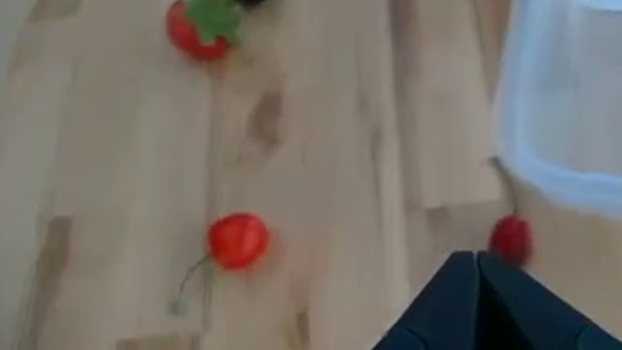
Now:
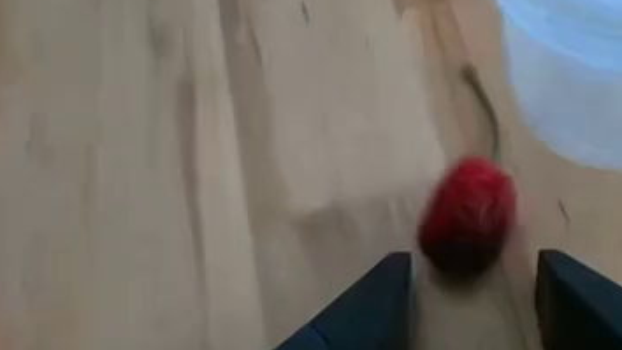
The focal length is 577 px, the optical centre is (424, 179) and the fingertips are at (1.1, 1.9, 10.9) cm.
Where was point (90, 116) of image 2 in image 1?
[330, 144]
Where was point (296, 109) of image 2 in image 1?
[430, 153]
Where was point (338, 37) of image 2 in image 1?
[455, 115]
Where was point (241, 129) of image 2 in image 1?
[403, 160]
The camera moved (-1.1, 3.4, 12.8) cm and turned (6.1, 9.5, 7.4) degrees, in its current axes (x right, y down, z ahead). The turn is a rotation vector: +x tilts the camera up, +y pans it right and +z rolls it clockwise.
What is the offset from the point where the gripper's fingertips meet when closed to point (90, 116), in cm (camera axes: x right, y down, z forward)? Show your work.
Same point in image 1: (330, 144)
Lens distortion: small
Corrected for the turn = (330, 144) rotated by (-6.1, -9.5, -7.4) degrees = (228, 225)
Parallax in x = 228 - 90 = 138 px
Pixels from centre = 228 - 424 = -196 px
Depth = (focal length × move right - pixels from centre × move ahead) / parallax = (577 × (-1.1) - (-196) × 12.8) / 138 = (-634.7 - (-2508.8)) / 138 = 1874.1 / 138 = 13.6 cm
Right of the camera = (x - centre x) × depth / focal length = (90 - 424) × 13.6 / 577 = -7.9 cm
Down from the camera = (y - centre y) × depth / focal length = (116 - 179) × 13.6 / 577 = -1.5 cm
Offset = (right, down, depth) - fingertips = (-7.9, -1.5, 13.6) - (1.1, 1.9, 10.9) = (-9.0, -3.4, 2.7) cm
Between the fingers? no
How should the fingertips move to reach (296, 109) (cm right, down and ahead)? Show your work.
Same point in image 1: (430, 153)
Lens distortion: small
Corrected for the turn = (430, 153) rotated by (-6.1, -9.5, -7.4) degrees = (334, 220)
Parallax in y = 220 - 109 = 111 px
Pixels from centre = 220 - 179 = 41 px
Depth = (focal length × move down - pixels from centre × move ahead) / parallax = (577 × 3.4 - 41 × 12.8) / 111 = (1961.8 - 524.8) / 111 = 1437 / 111 = 12.9 cm
Right of the camera = (x - centre x) × depth / focal length = (296 - 424) × 12.9 / 577 = -2.9 cm
Down from the camera = (y - centre y) × depth / focal length = (109 - 179) × 12.9 / 577 = -1.6 cm
Offset = (right, down, depth) - fingertips = (-2.9, -1.6, 12.9) - (1.1, 1.9, 10.9) = (-4.0, -3.5, 2.0) cm
Between the fingers? no
